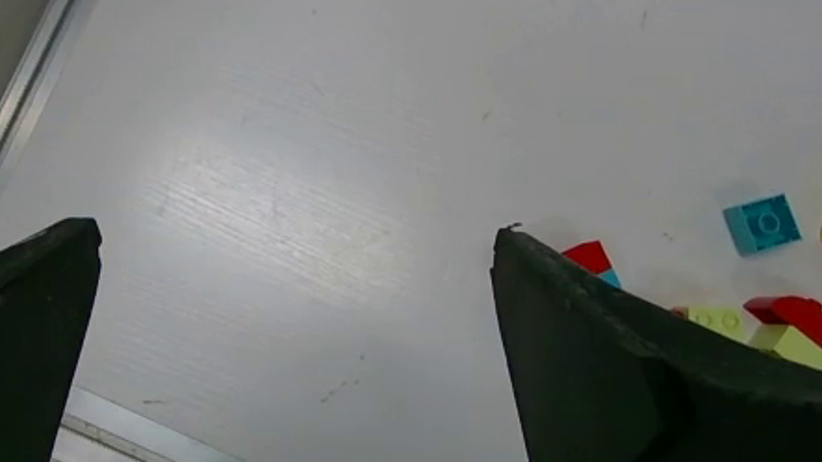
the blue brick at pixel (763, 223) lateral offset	right: 294 mm
